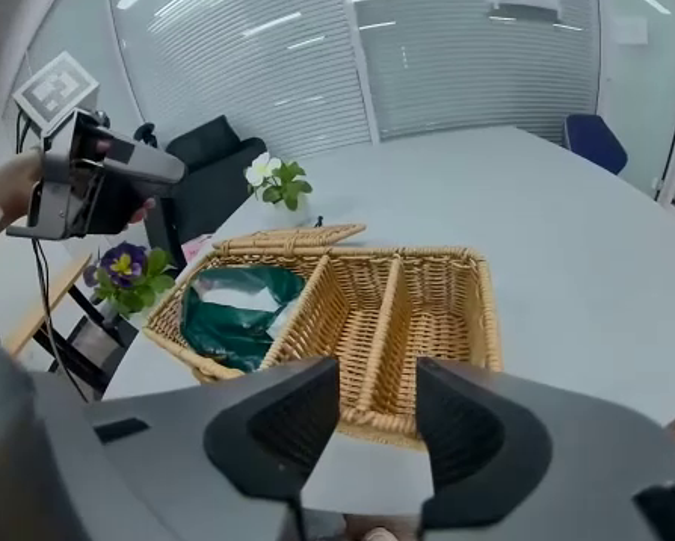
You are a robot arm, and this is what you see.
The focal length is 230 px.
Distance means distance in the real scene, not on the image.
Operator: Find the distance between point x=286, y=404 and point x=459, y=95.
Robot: 104.7 cm
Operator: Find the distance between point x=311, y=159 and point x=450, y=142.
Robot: 54.5 cm
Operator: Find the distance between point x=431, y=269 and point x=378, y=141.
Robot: 84.2 cm
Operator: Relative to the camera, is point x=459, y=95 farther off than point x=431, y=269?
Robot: yep
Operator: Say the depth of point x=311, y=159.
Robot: 87.7 cm
